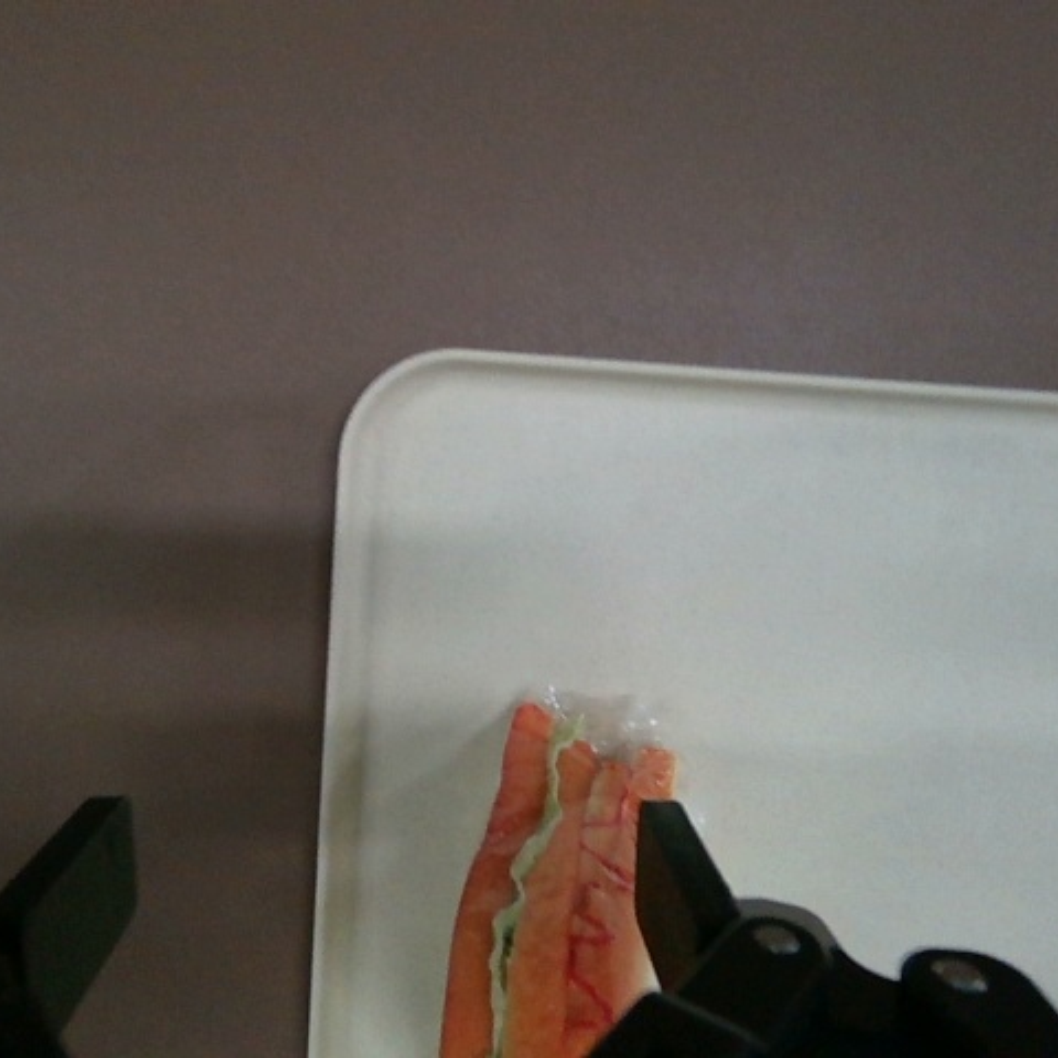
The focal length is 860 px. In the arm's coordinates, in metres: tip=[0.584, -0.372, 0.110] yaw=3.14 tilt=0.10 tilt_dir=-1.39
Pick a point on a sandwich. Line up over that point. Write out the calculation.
Sandwich: at (547, 880)
Where the gripper would land: (421, 684)
Offset right in the image ≈ 0.033 m
Offset up in the image ≈ -0.034 m
Image right, in the arm's axes = (cos(yaw), sin(yaw)) = (cos(3.14), sin(3.14)) = (-1.000, 0.002)
Image up, in the arm's axes = (-sin(yaw), cos(yaw)) = (-0.002, -1.000)
Move = offset right × image right + offset up × image up = 0.033 × (-1.000, 0.002) + (-0.034) × (-0.002, -1.000) = (-0.033, 0.034) m
New position = tip + move = (0.584, -0.372) + (-0.033, 0.034) = (0.551, -0.338) m
Length of the move = √((-0.033)² + 0.034²) = 0.047 m
Lined up before the move (within 0.02 m)? 0.047 ≥ 0.02, so no
